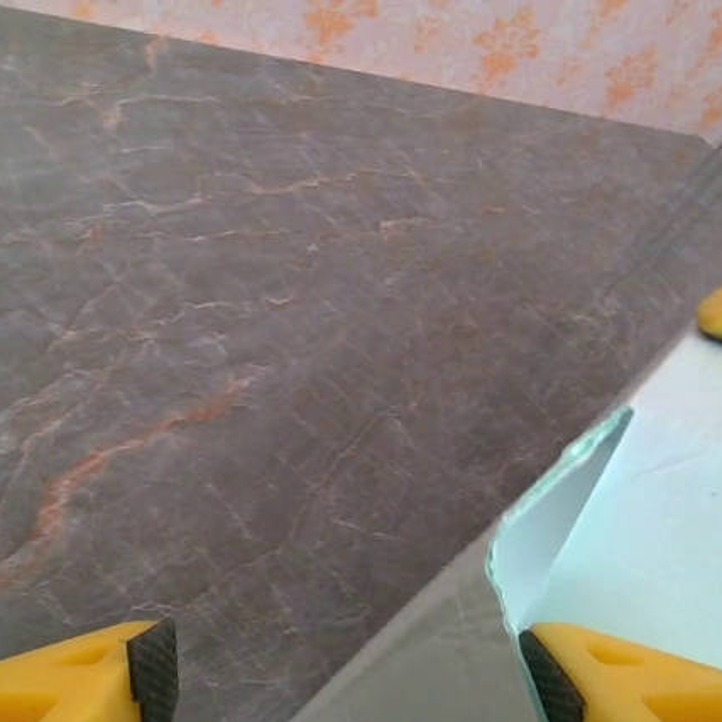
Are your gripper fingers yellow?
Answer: Yes, they are yellow.
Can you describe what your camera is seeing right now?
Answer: I see a dark grey, marble-patterned surface with pale and rusty veins, and a pink surface with orange floral patterns behind it. At the lower right is a pale mint-colored sheet or panel with a raised, rough edge, next to one of my yellow gripper fingers. My other yellow finger is at the lower left.
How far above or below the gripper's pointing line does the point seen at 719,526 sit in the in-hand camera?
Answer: Up by 1.0 cm.
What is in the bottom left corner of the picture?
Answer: A yellow gripper finger with a black pad
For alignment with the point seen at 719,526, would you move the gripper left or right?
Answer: Right.
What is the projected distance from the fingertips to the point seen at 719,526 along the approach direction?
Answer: Around 1.8 cm.
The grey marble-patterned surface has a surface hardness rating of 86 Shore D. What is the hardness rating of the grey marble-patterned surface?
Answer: The grey marble-patterned surface has a hardness rating of 86 Shore D.
